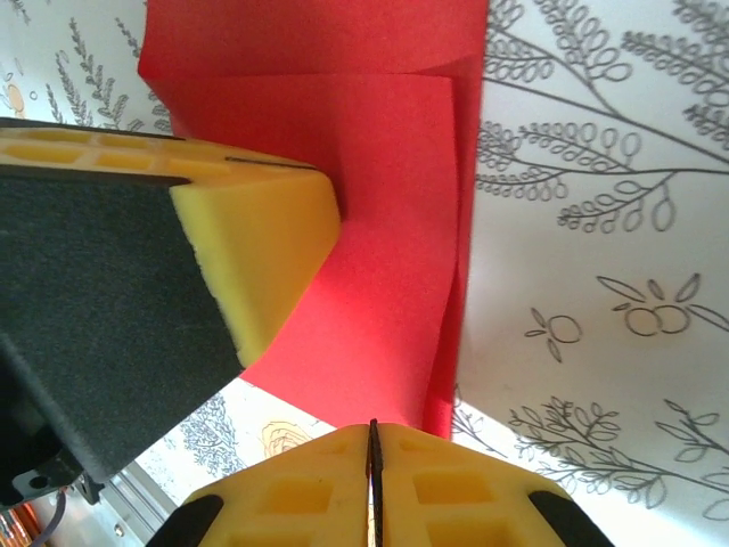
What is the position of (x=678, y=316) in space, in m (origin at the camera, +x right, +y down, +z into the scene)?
(0.049, 0.007, 0.070)

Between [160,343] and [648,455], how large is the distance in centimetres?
8.9

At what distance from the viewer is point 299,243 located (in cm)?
8.8

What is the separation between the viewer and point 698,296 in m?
0.067

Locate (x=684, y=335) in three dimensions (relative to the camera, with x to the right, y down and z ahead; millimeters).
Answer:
(51, 10, 70)

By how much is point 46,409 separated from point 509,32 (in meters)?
0.095

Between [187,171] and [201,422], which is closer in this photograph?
[187,171]

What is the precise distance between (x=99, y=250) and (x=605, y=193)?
0.077 meters

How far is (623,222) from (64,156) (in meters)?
0.092

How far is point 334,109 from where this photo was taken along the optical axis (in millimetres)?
94

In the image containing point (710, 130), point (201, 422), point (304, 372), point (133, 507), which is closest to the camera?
point (710, 130)

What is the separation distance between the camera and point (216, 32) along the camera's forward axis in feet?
0.351

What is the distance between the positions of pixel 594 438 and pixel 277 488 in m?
0.060

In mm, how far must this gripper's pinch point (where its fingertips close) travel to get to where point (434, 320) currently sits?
29

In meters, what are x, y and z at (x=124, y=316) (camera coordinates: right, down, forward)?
(-0.038, 0.007, 0.069)

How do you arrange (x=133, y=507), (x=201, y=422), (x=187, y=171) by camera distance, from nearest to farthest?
(x=187, y=171) → (x=201, y=422) → (x=133, y=507)

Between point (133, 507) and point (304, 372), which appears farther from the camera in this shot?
point (133, 507)

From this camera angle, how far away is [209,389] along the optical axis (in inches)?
3.15

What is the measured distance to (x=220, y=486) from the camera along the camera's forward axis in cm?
6.5

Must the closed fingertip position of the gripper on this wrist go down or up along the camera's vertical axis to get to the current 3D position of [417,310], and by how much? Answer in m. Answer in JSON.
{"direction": "up", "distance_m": 0.027}

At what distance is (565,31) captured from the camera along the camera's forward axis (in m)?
0.066

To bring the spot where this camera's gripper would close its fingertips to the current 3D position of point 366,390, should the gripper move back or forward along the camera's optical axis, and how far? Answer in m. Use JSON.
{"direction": "forward", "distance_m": 0.026}

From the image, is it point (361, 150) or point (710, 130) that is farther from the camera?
point (361, 150)

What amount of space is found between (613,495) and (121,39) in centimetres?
17.3

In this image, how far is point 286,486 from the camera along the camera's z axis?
0.069 m

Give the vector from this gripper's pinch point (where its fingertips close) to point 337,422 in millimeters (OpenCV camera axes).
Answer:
(-10, 9, 39)

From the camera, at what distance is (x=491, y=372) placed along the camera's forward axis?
0.094 meters
